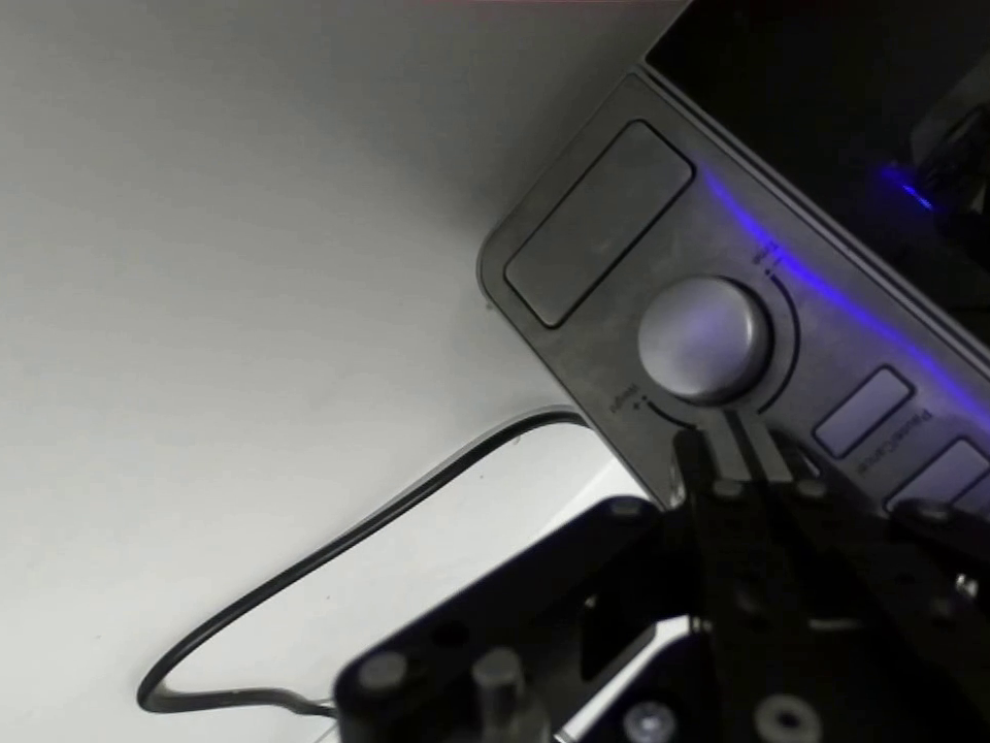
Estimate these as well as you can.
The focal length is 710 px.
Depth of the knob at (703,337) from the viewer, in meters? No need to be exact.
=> 0.17 meters.
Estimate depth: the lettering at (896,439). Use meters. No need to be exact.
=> I'd say 0.16 meters.
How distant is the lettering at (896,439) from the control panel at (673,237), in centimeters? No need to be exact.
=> Around 7 centimeters, point to point.
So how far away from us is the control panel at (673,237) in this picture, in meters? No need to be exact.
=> Somewhere near 0.19 meters.
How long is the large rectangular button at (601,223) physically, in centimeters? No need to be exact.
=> Probably 6 centimeters.
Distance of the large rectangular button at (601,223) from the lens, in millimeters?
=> 196 millimeters, roughly.
